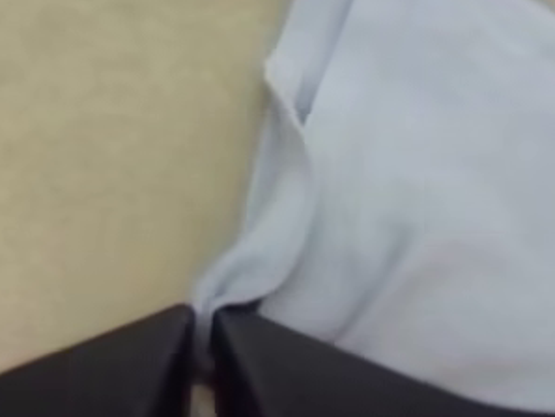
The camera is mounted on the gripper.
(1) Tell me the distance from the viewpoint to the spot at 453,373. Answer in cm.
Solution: 15.5cm
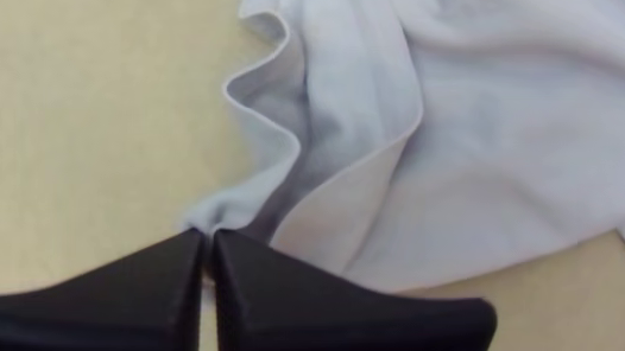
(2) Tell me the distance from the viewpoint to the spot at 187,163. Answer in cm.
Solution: 18.9cm
